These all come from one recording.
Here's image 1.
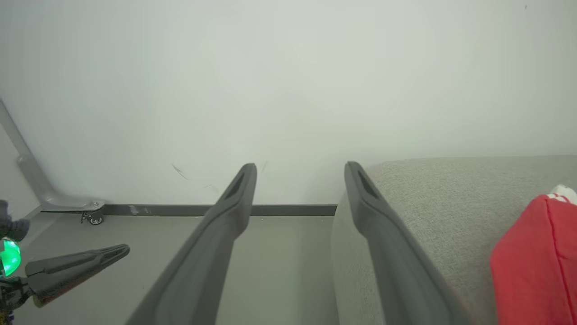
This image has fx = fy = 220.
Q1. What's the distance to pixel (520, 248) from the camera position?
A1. 15.4 cm

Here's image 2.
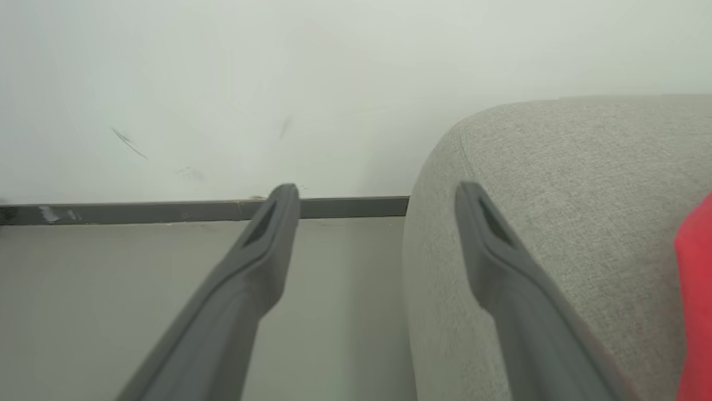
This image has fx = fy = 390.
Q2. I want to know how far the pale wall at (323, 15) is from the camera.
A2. 54.7 cm

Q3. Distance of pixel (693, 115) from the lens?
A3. 31.4 cm

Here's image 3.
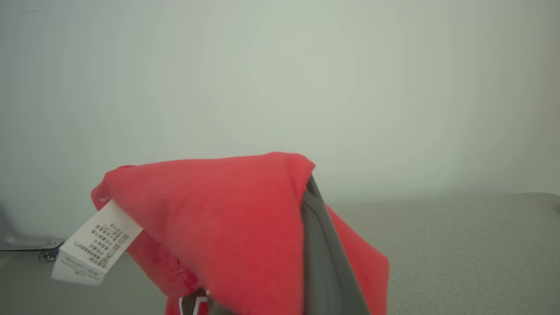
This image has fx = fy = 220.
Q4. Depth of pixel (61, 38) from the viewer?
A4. 57.8 cm

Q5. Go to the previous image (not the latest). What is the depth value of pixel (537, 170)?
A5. 27.3 cm

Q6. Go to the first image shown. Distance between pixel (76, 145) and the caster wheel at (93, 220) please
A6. 25.3 cm

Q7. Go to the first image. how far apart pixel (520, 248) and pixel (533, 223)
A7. 2.6 cm

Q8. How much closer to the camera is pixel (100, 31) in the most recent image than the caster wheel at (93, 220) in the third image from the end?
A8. 15.9 cm

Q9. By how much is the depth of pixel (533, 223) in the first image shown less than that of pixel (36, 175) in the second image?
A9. 54.1 cm

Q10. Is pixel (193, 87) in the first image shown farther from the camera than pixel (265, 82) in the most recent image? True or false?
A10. False

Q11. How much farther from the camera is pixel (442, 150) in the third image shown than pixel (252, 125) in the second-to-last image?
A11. 11.6 cm

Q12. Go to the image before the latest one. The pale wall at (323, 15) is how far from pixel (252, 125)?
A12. 20.6 cm

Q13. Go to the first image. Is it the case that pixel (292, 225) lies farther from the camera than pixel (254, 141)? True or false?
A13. True

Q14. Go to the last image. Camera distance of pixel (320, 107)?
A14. 69.2 cm

